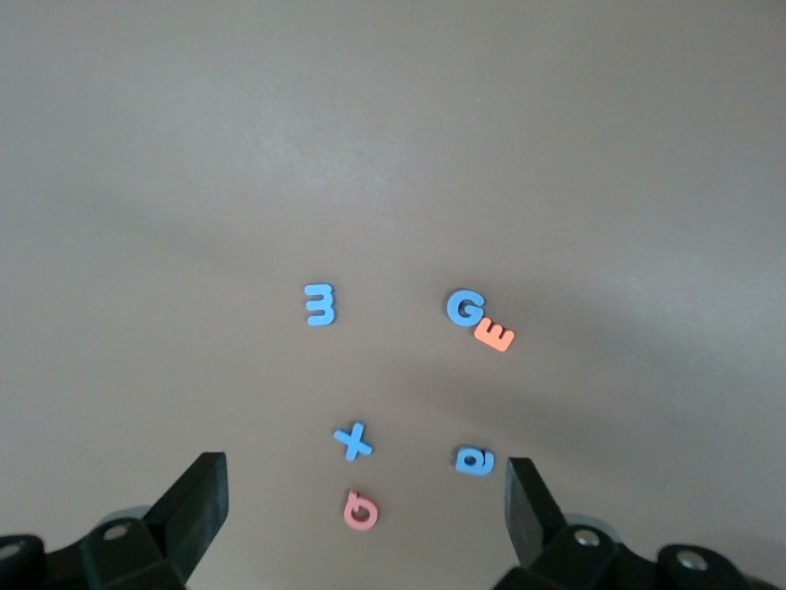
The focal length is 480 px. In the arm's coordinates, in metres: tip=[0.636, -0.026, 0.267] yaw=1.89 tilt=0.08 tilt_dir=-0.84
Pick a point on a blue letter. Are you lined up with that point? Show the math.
Blue letter: at (464, 316)
Spot straight below the gripper: (407, 333)
Offset right in the image ≈ 0.052 m
Offset up in the image ≈ 0.016 m
Image right, in the arm's axes = (cos(yaw), sin(yaw)) = (cos(1.89), sin(1.89)) = (-0.314, 0.949)
Image up, in the arm's axes = (-sin(yaw), cos(yaw)) = (-0.949, -0.314)
Move = offset right · image right + offset up · image up = 0.052 · (-0.314, 0.949) + 0.016 · (-0.949, -0.314) = (-0.032, 0.044) m
Goal = tip + move = (0.636, -0.026) + (-0.032, 0.044) = (0.604, 0.018) m
Distance to move = √((-0.032)² + 0.044²) = 0.054 m
Lined up (within 0.02 m)? 0.054 ≥ 0.02, so no
